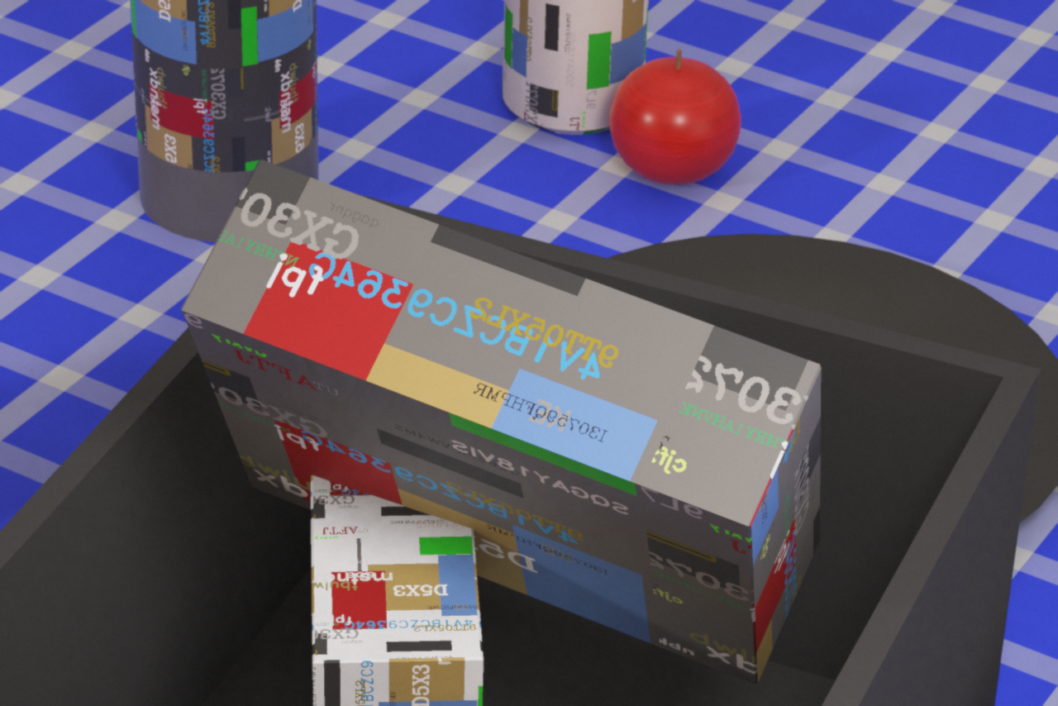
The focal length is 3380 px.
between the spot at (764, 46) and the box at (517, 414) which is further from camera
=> The spot at (764, 46).
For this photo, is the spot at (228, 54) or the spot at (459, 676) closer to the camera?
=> The spot at (459, 676).
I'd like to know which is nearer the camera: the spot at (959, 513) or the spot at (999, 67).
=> The spot at (959, 513).
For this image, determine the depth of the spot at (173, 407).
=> 1.25 metres.
